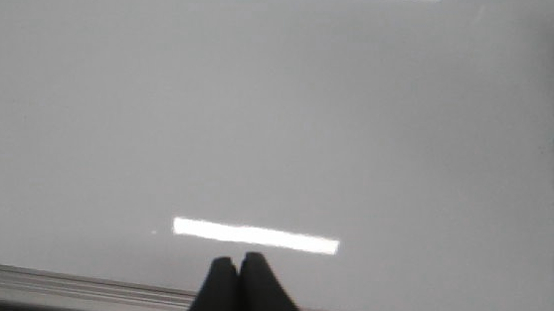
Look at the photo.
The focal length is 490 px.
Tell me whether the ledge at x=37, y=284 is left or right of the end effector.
Left, no doubt.
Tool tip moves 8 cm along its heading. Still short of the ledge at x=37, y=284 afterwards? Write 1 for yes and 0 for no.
1
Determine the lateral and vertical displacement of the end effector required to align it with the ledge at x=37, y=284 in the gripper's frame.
It's 10.5 cm to the left and 8.1 cm down in the gripper's frame.
